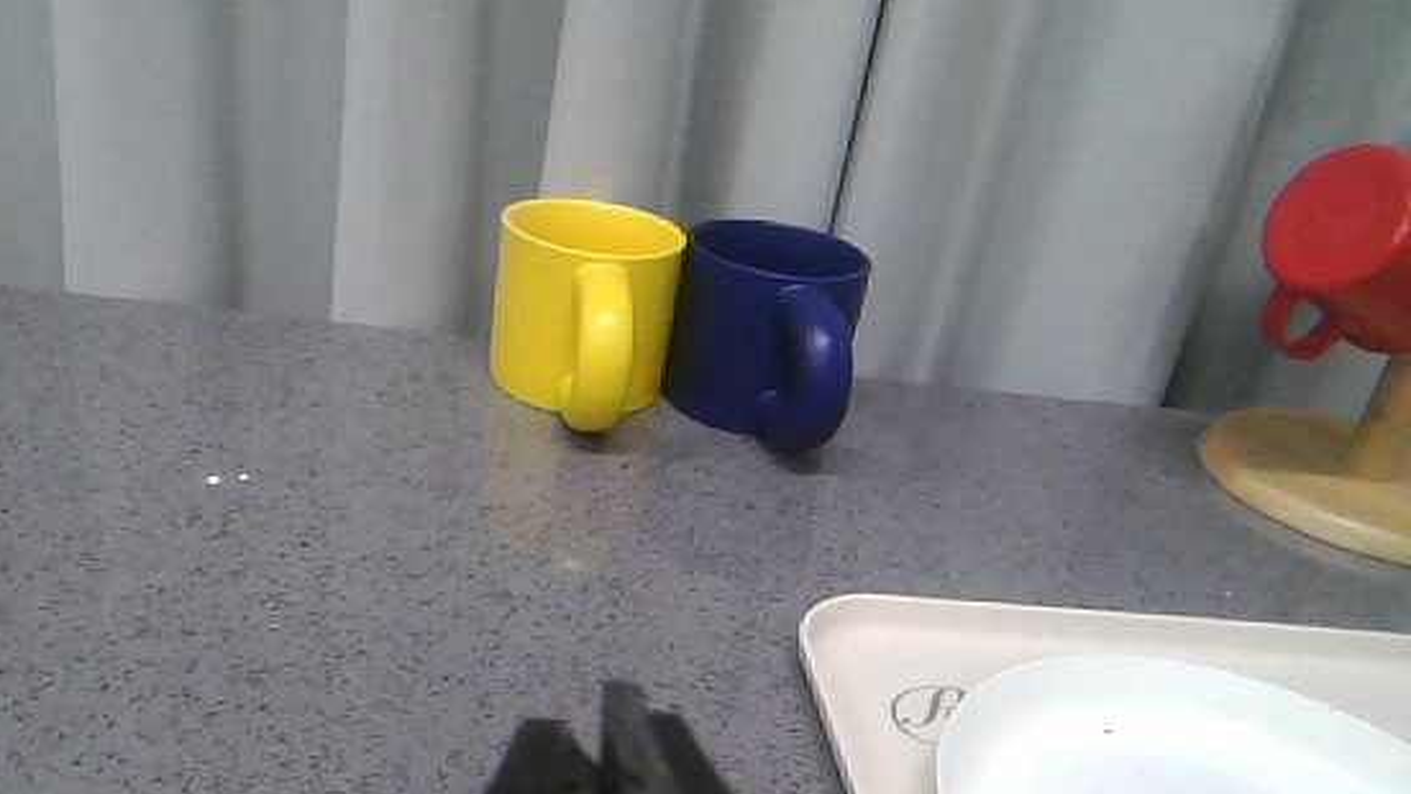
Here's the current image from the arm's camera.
### Image question: is the dark blue mug at pixel (x=759, y=359) up or down from the red mug at pixel (x=1340, y=224)?
down

### Which horizontal direction does the yellow mug at pixel (x=587, y=265) take toward the red mug at pixel (x=1340, y=224) in this image, right or left?
right

### right or left: where does the dark blue mug at pixel (x=759, y=359) have to go to get to the red mug at pixel (x=1340, y=224)?
right

### Does the width of the yellow mug at pixel (x=587, y=265) fall short of 4.5 centimetres?
no

